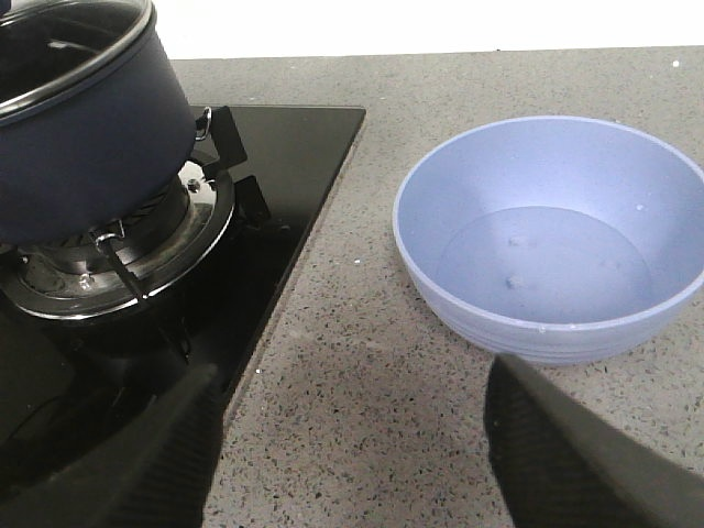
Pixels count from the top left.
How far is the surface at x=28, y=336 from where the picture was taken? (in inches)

Approx. 13.8in.

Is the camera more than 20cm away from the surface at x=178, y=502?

No.

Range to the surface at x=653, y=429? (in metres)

Approx. 0.250m.

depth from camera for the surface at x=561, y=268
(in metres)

Approx. 0.315m.

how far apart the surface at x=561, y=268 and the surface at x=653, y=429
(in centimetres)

Approx. 9.8cm.

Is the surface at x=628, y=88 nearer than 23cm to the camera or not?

No.

